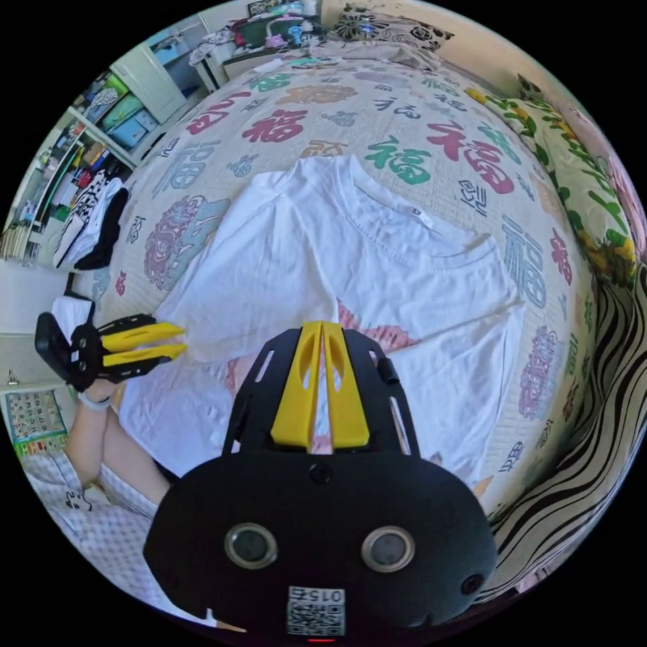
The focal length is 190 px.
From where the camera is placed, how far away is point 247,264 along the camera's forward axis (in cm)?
20.5

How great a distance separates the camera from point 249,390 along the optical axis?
0.243 ft

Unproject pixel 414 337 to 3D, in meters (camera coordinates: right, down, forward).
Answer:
(0.098, 0.010, 0.187)

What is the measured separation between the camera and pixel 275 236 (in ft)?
0.66

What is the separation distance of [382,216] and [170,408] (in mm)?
384

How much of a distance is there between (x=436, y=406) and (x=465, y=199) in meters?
0.28

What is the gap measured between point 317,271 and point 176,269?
0.663ft

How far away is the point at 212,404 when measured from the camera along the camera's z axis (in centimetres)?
20.7

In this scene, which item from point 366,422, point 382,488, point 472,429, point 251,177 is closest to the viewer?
point 382,488

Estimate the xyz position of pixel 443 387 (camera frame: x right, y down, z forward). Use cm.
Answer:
(13.9, 6.8, 18.4)

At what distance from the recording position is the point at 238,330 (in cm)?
20.3

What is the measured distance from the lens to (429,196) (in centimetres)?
19.1

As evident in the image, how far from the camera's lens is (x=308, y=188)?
199 millimetres

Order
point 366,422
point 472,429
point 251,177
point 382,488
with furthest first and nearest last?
point 251,177 > point 472,429 > point 366,422 > point 382,488

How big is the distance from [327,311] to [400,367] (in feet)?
0.32

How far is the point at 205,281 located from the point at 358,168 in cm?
24.2

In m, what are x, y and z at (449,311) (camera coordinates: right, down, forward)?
(0.144, -0.018, 0.185)

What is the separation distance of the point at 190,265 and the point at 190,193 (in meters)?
0.15

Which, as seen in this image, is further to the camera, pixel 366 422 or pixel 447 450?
pixel 447 450

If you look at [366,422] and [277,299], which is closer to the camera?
[366,422]

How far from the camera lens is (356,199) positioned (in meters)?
0.19

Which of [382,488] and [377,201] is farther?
[377,201]

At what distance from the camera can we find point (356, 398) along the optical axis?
7.1cm
